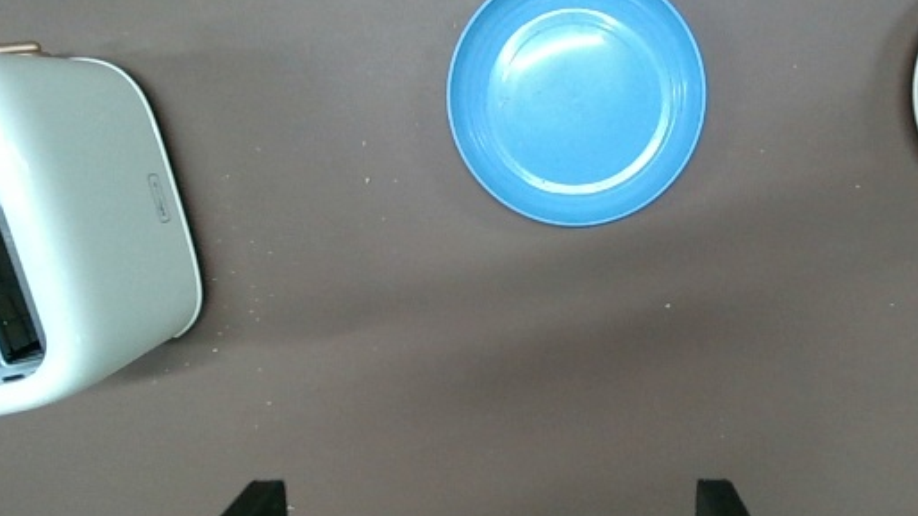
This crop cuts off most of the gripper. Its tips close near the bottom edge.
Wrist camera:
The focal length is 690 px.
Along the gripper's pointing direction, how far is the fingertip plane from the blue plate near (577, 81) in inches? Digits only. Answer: 15.5
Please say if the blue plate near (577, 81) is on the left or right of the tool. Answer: right
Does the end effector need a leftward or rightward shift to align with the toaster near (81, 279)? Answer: left
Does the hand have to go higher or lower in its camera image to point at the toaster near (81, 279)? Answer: up
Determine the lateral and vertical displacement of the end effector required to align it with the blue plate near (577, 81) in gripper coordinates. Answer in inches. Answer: 1.6 right and 5.8 up
